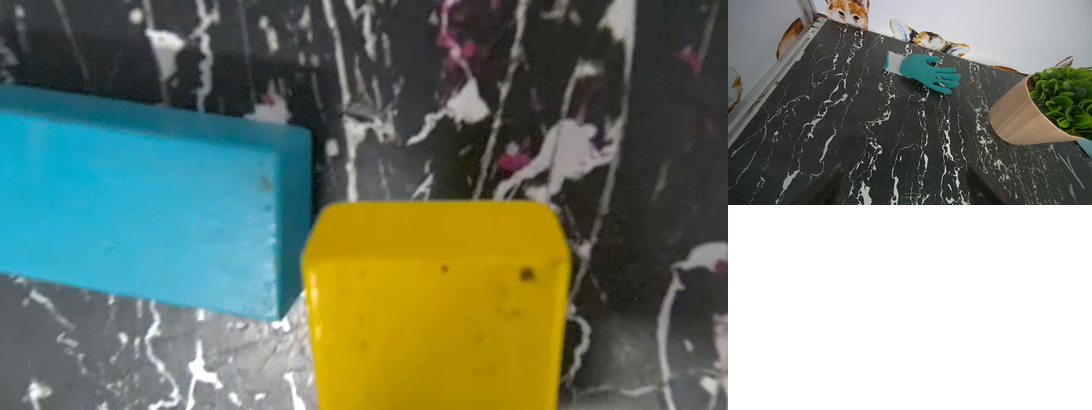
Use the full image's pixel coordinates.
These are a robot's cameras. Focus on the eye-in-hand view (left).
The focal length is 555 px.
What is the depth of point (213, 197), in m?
0.09
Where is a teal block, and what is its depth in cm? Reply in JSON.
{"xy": [47, 189], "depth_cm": 9.2}
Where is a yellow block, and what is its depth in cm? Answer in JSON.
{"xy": [437, 359], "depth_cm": 6.5}
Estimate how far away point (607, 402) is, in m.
0.11
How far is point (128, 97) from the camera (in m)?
0.10
